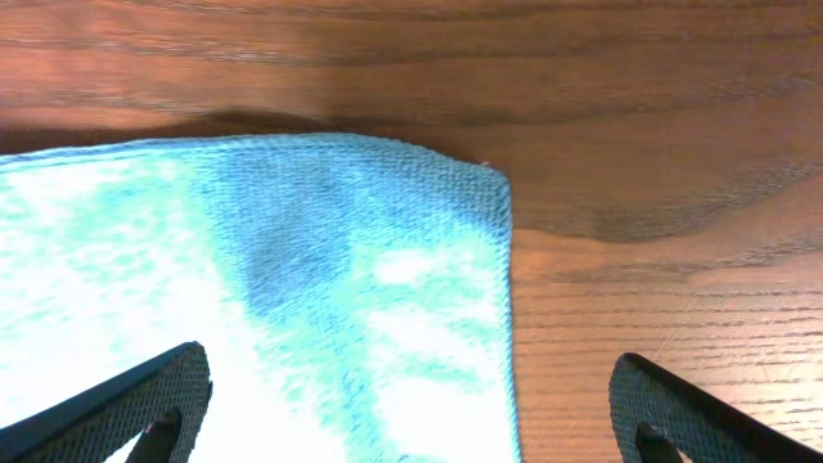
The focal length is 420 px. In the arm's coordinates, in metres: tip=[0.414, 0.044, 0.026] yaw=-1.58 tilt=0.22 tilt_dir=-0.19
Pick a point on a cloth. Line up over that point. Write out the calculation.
Cloth: at (301, 251)
Where the gripper would land: (403, 320)
Error right in the picture ≈ -0.029 m
Error up in the picture ≈ 0.023 m
Picture right, in the arm's axes = (cos(yaw), sin(yaw)) = (cos(-1.58), sin(-1.58)) = (-0.009, -1.000)
Picture up, in the arm's axes = (-sin(yaw), cos(yaw)) = (1.000, -0.009)
Move = error right × picture right + error up × picture up = -0.029 × (-0.009, -1.000) + 0.023 × (1.000, -0.009) = (0.023, 0.029) m
New position = tip + move = (0.414, 0.044) + (0.023, 0.029) = (0.437, 0.073) m
Length of the move = √(0.023² + 0.029²) = 0.037 m
Lined up to begin with (within 0.02 m)? 0.037 ≥ 0.02, so no
